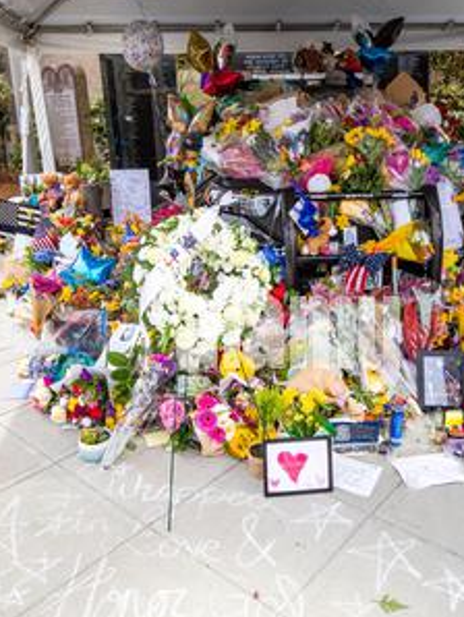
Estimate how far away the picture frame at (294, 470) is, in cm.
253.1
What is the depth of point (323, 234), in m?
3.369
